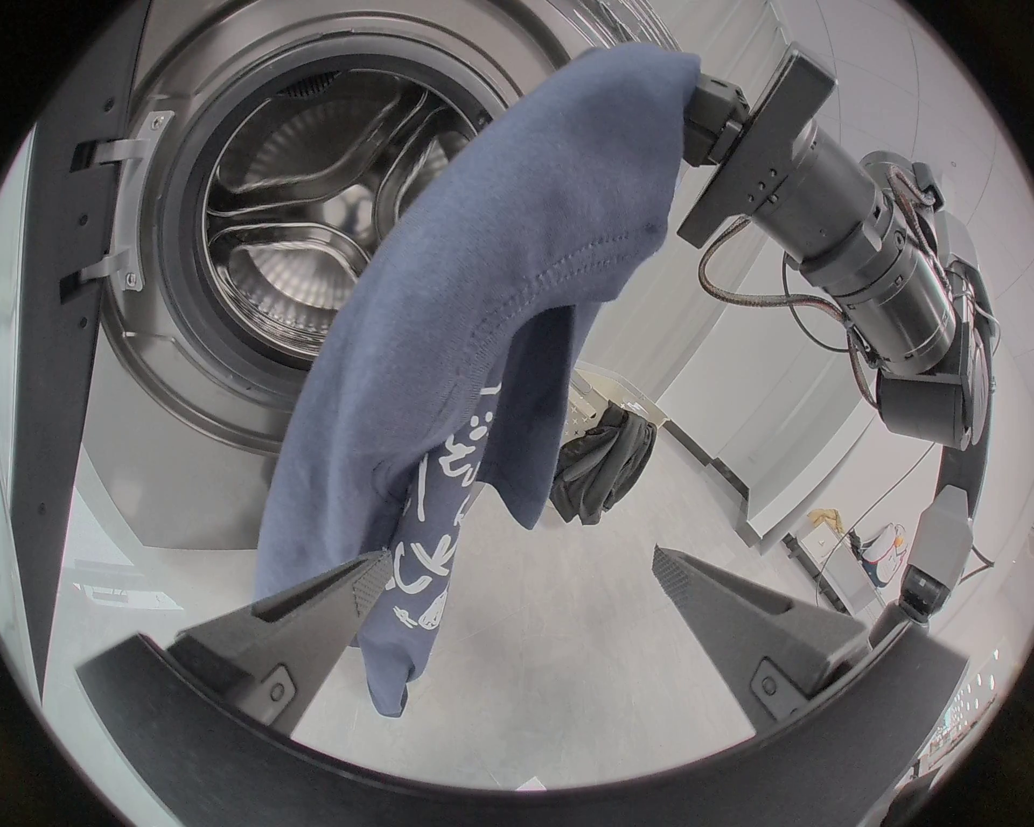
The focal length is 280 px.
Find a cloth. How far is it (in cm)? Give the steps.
Location: (601, 463)
Edges: (556, 509), (643, 418)
Size in the image = √((643 − 556)² + (509 − 418)²) = 126 px
Physical size ≈ 31.2 cm
Depth = focal length × physical size / size in the image = 280 × 31.2 / 126 = 69.3 cm
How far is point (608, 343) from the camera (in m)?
1.447
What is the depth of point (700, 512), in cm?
131.0
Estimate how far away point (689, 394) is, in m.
2.107
